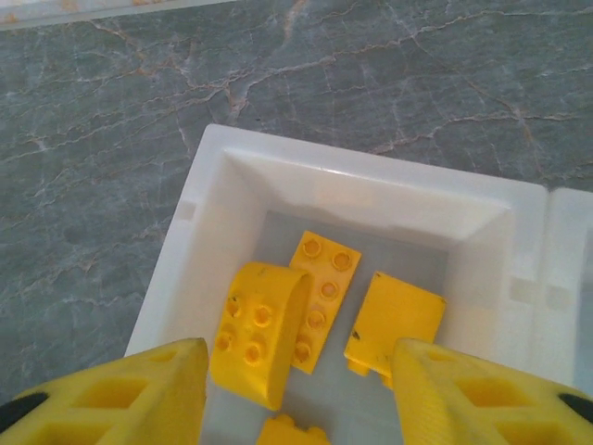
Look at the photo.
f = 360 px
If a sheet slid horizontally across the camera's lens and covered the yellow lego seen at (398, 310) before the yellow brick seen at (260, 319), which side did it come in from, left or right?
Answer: right
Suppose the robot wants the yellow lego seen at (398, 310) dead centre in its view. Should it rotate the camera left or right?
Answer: right
